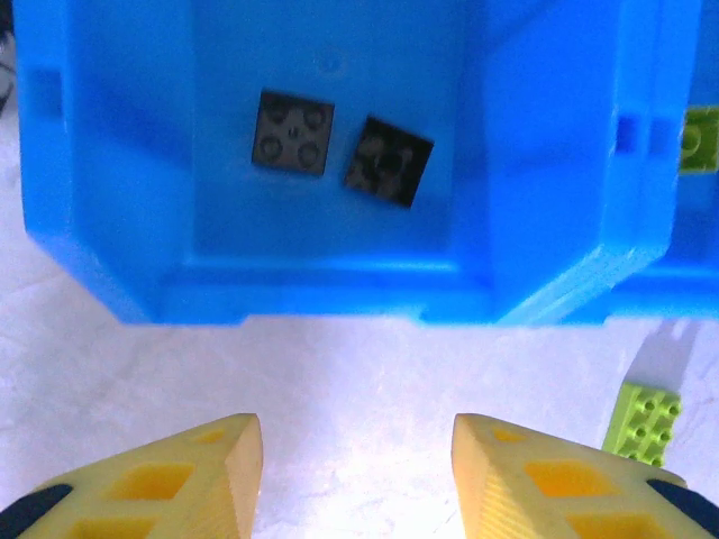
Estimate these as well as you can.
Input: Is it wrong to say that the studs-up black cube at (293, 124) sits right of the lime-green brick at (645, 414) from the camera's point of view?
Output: yes
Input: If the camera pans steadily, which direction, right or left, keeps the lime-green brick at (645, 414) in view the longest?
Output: right
